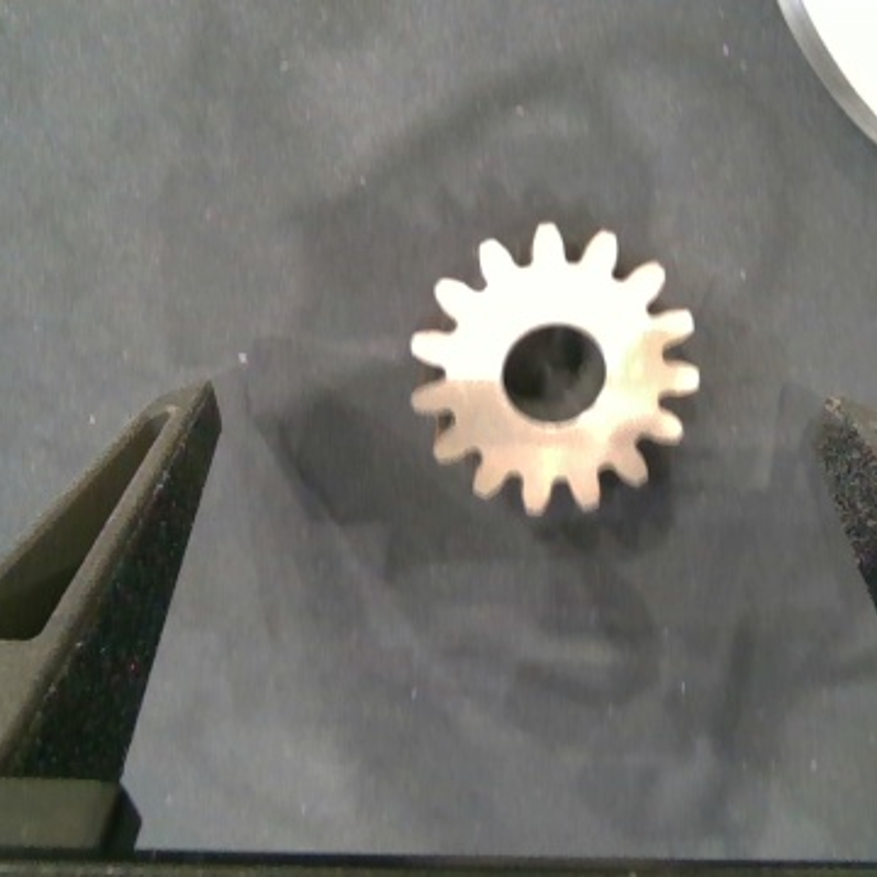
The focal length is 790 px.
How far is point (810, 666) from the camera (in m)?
0.157
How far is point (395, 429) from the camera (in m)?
0.143
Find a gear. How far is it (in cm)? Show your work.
Location: (583, 325)
Edge pixels: (539, 228), (564, 480)
Apparent size = √((564 − 539)² + (480 − 228)²) = 253 px
Physical size ≈ 3.7 cm
Depth = focal length × physical size / apparent size = 790 × 3.7 / 253 = 11.6 cm
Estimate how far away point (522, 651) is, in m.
0.155
